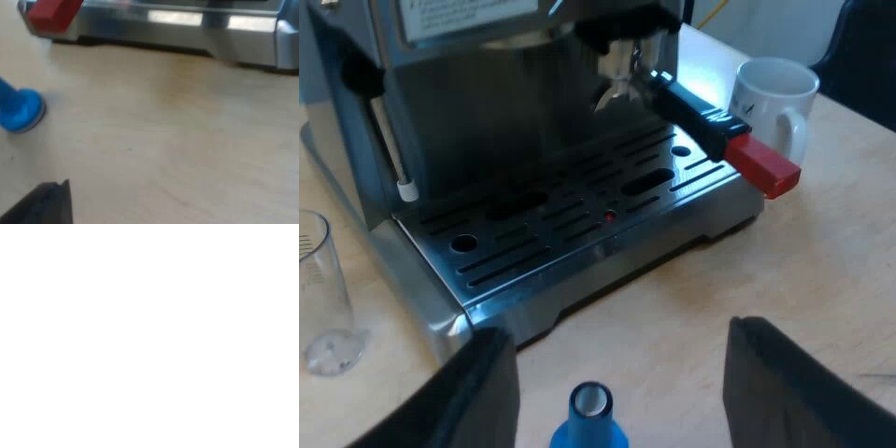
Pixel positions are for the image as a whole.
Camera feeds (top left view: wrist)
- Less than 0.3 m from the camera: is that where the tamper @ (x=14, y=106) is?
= no
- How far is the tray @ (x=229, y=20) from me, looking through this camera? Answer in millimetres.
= 352
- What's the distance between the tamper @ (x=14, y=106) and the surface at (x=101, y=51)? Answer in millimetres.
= 108
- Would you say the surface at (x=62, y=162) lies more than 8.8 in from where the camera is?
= yes
